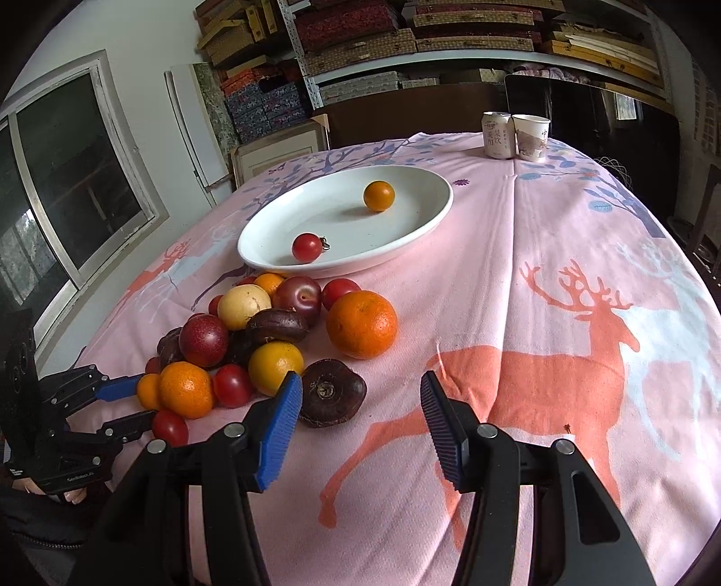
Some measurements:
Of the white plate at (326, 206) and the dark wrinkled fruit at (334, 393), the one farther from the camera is the white plate.
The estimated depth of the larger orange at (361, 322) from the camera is 0.167 m.
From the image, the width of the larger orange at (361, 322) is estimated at 0.044 m.
